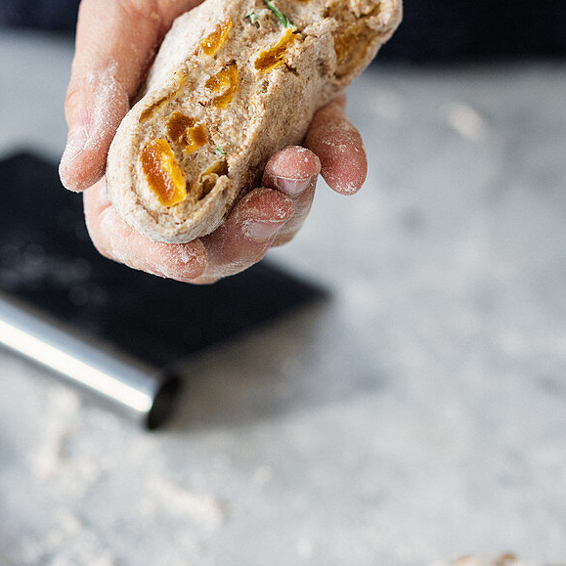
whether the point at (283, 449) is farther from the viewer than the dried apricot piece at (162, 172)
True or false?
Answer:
True.
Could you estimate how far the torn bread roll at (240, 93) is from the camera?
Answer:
About 43.5 cm.
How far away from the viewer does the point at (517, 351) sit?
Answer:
It's roughly 57.7 cm from the lens.
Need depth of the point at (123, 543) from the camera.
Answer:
49.6 cm from the camera.
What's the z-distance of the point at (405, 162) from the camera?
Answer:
The point at (405, 162) sits about 69.8 cm away.
